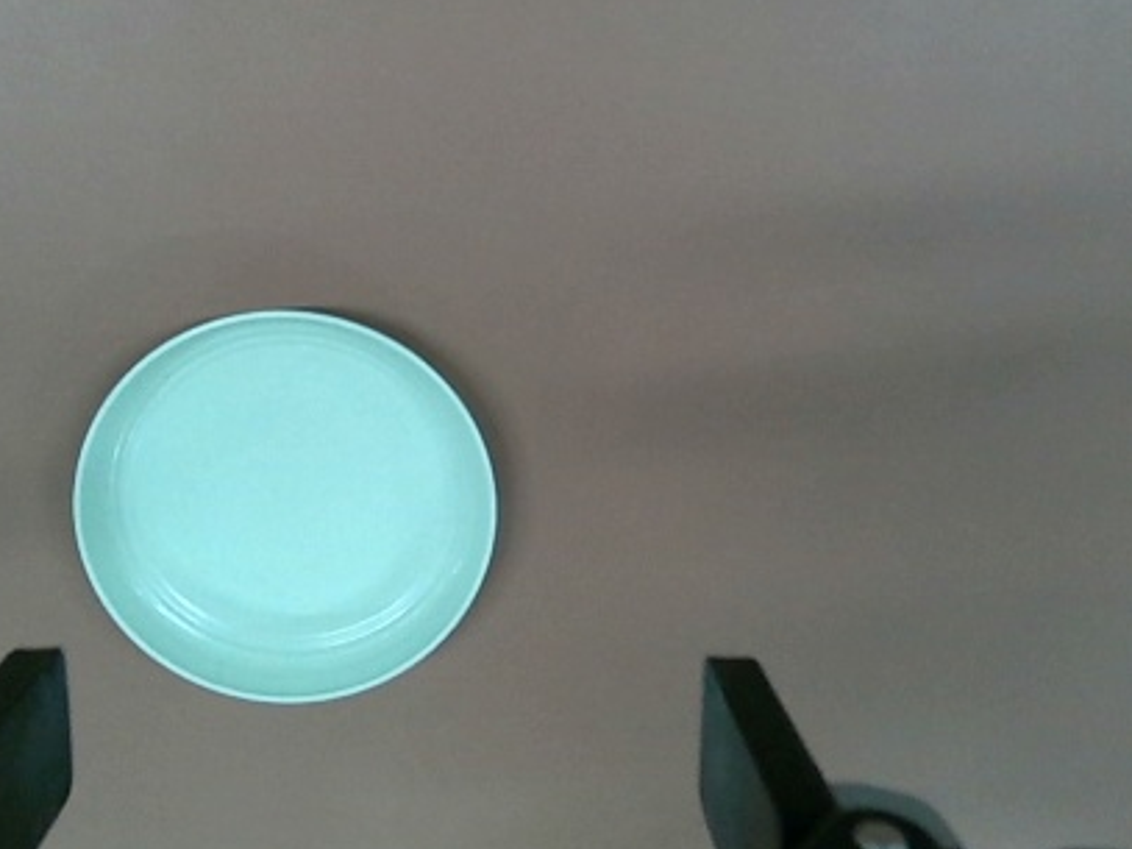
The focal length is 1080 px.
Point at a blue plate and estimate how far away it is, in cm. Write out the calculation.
Position in the image: (282, 477)
Edges: (76, 506), (493, 506)
Apparent span = 493 − 76 = 417 px
Actual span ≈ 19.8 cm
Depth = focal length × actual span / apparent span = 1080 × 19.8 / 417 = 51.3 cm
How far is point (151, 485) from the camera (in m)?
0.524
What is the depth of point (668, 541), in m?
0.544
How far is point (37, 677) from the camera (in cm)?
13.8
